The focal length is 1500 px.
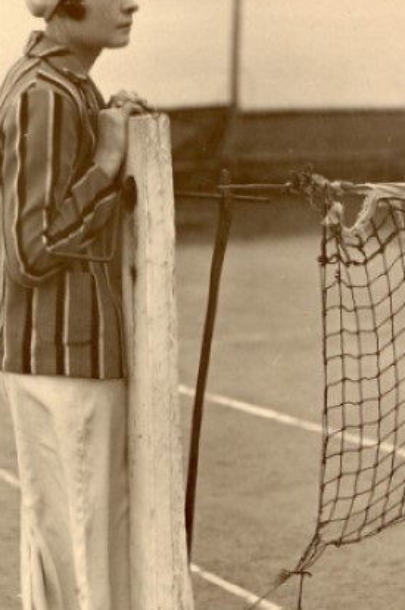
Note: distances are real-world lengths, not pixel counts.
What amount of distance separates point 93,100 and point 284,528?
11.4ft

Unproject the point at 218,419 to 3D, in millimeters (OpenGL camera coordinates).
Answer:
(99, -698, -9184)

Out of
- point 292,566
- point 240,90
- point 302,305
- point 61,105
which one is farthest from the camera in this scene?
point 240,90

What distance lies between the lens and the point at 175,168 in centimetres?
2134

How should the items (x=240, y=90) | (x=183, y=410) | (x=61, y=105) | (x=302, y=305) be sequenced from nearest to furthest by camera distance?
(x=61, y=105), (x=183, y=410), (x=302, y=305), (x=240, y=90)

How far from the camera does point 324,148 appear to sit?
23.0 meters

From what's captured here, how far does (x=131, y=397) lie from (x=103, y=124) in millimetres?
755

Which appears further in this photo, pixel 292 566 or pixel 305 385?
pixel 305 385

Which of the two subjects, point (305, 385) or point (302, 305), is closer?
point (305, 385)

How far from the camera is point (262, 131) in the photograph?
72.3 feet

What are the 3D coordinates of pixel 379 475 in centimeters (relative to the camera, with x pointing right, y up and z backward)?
(94, -91, -801)

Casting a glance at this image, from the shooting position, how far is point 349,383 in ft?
33.3

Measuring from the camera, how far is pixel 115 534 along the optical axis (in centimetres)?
420

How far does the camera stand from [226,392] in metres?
9.93

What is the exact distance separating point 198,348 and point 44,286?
7036 mm

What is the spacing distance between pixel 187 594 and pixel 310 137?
61.7ft

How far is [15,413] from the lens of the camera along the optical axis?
4.22 meters

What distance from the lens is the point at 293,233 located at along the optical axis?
19.4m

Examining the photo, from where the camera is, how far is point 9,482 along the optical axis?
7.88 metres

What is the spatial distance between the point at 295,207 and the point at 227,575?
640 inches

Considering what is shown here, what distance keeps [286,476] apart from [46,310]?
406 cm

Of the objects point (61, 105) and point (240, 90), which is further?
point (240, 90)

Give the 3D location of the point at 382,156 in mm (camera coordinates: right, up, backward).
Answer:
(2779, 2289, -23257)
